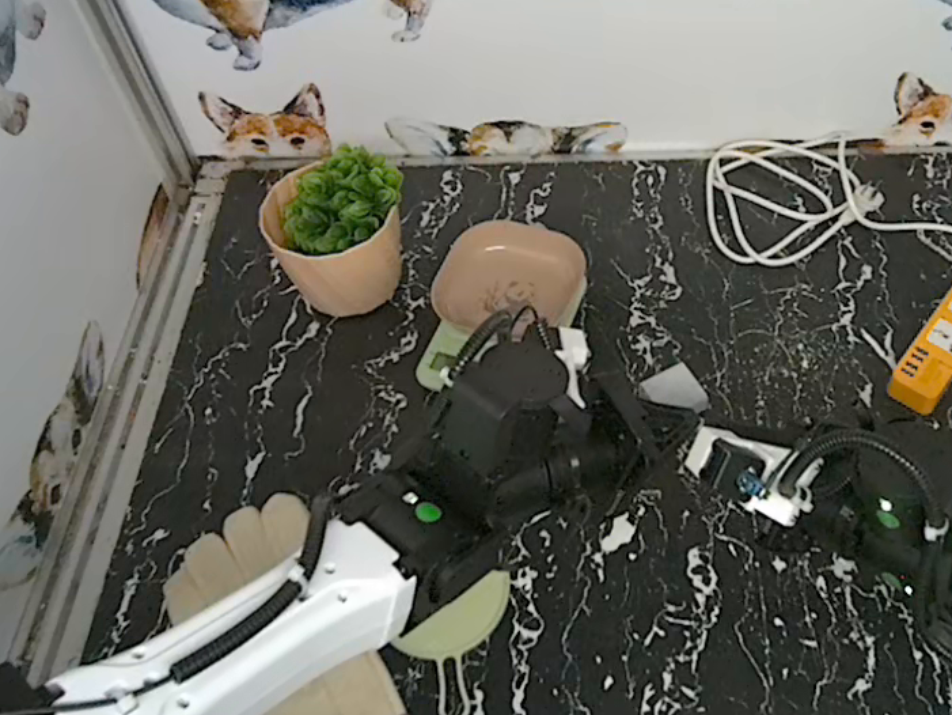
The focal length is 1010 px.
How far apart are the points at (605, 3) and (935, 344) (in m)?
0.505
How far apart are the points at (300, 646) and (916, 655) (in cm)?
56.0
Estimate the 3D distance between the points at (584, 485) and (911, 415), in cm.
44.5
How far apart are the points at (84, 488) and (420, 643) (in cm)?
41.1
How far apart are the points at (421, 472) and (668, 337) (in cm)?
46.8
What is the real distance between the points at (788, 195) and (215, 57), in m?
0.678
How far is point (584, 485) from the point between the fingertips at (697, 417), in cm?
12.9
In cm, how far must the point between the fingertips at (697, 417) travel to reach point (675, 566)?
20.6
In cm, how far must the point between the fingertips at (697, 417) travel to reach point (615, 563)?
21.7
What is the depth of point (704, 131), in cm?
126.2
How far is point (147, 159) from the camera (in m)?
1.218
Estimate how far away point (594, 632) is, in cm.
87.7
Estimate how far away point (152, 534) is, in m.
0.939
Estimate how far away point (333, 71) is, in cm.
117.7
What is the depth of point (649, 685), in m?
0.848
